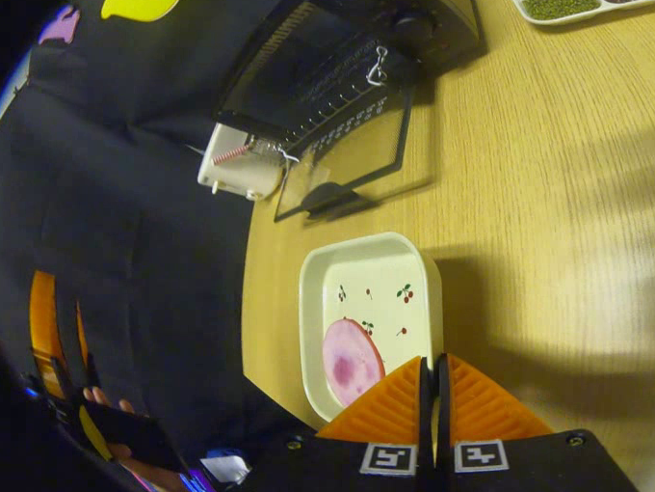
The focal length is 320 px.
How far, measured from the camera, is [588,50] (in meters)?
0.117

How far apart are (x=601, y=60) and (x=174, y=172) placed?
3.018ft

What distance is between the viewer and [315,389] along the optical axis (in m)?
0.220

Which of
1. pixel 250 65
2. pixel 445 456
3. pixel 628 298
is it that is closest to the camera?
pixel 445 456

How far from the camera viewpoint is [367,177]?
239mm

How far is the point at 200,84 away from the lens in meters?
0.667

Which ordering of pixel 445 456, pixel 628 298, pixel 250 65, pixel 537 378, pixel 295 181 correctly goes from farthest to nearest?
pixel 295 181, pixel 250 65, pixel 537 378, pixel 628 298, pixel 445 456

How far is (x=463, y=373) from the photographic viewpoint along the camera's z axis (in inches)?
4.43

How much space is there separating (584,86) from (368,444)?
0.817ft

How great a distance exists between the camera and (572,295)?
0.125 m

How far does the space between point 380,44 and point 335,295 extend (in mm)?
254

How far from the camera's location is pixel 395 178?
28.5 centimetres

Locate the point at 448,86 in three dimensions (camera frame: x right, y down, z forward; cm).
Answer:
(10.5, -17.7, 24.4)

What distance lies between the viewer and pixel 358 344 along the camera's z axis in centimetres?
19.9

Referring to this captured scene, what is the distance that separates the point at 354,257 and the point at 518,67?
22.0cm

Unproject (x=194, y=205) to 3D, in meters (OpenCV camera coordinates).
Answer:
(-0.382, -0.115, 0.798)

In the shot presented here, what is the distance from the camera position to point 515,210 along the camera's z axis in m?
0.167

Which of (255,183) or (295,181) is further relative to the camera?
(255,183)

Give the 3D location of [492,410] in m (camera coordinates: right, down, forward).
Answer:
(0.051, 0.067, 0.082)

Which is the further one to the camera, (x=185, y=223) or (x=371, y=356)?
(x=185, y=223)

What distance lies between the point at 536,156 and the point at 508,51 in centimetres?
13.4

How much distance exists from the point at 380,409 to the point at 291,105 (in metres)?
0.472

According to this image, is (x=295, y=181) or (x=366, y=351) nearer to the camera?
(x=366, y=351)
